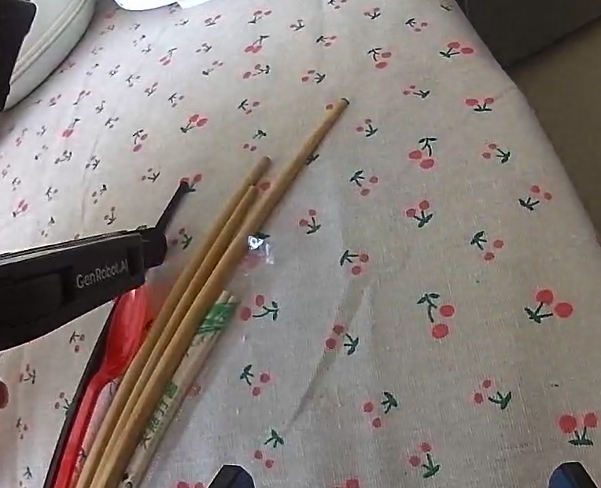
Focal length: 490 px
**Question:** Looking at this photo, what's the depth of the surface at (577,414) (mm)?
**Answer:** 132 millimeters

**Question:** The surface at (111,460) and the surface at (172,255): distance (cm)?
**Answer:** 9.9 centimeters

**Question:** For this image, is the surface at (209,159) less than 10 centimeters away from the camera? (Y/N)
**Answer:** N

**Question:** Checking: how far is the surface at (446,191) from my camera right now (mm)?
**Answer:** 193 millimeters

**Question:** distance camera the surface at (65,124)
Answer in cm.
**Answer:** 33.3 centimeters

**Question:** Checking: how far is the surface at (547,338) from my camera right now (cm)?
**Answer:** 14.8 centimeters

